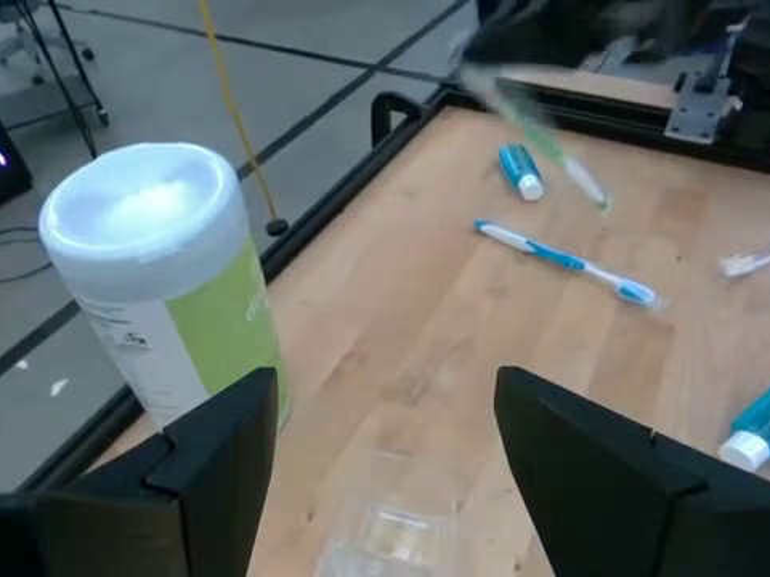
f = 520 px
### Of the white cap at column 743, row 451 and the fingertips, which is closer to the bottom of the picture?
the white cap at column 743, row 451

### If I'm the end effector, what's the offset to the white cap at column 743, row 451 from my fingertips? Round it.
right by 26 cm / down by 16 cm / forward by 19 cm

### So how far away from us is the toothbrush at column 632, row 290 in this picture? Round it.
46 cm

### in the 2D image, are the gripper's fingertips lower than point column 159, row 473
no

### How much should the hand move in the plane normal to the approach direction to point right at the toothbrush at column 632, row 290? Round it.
right by 25 cm / down by 10 cm

